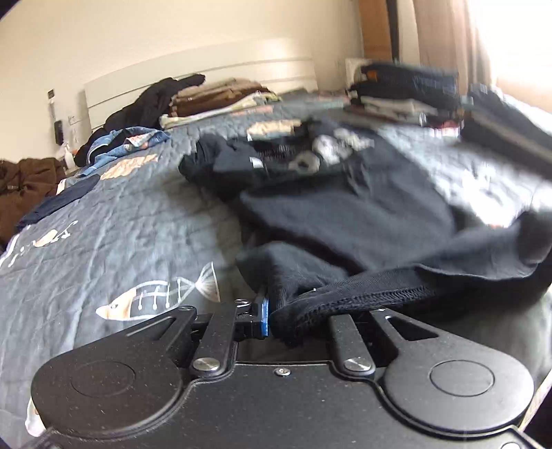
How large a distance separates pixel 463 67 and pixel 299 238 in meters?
1.67

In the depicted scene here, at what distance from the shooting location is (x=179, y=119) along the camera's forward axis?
3.965 feet

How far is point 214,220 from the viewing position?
348 millimetres

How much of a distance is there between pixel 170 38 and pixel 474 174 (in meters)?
1.97

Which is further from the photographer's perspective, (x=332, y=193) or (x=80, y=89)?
(x=80, y=89)

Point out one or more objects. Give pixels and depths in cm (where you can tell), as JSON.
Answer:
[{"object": "shirt", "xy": [344, 213], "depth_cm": 28.0}, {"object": "hem", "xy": [344, 300]}]

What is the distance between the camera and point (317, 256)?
0.22 metres

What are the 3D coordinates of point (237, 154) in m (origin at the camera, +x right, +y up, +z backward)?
(-0.079, 0.130, -0.442)

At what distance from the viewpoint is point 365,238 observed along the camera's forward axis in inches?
9.71

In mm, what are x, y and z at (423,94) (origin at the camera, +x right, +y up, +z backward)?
(445, 420, -644)

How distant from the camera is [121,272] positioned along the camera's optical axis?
0.27m

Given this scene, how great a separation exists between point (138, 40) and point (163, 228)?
72.30 inches

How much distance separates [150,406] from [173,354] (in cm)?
2.3

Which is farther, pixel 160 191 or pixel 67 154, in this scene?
pixel 67 154

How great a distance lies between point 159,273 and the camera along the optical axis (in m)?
0.26

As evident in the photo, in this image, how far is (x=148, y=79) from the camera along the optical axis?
1.39 m

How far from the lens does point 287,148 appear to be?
512 millimetres

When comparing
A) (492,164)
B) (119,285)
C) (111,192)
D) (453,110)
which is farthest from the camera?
(453,110)
